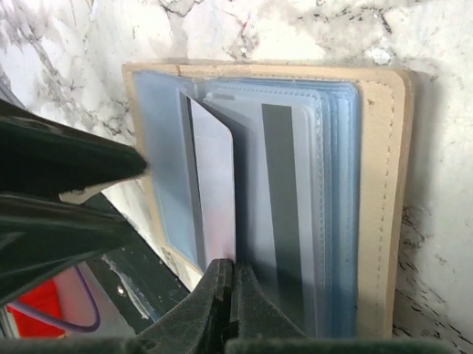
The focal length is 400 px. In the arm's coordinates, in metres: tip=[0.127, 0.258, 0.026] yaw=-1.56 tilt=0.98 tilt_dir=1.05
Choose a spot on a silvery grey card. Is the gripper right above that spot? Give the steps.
Silvery grey card: pixel (215, 183)
Spot straight below the gripper: (266, 254)
Offset right in the image ≈ -0.017 m
Offset up in the image ≈ 0.028 m
Image right, in the arm's axes = (cos(yaw), sin(yaw)) = (cos(-1.56), sin(-1.56)) = (0.011, -1.000)
Image up, in the arm's axes = (-sin(yaw), cos(yaw)) = (1.000, 0.011)
Move = offset right · image right + offset up · image up = -0.017 · (0.011, -1.000) + 0.028 · (1.000, 0.011) = (0.028, 0.017) m
New position = tip + move = (0.127, 0.258) + (0.028, 0.017) = (0.155, 0.275) m
Length of the move = √(0.028² + 0.017²) = 0.033 m
Lined up (within 0.02 m)? 0.033 ≥ 0.02, so no
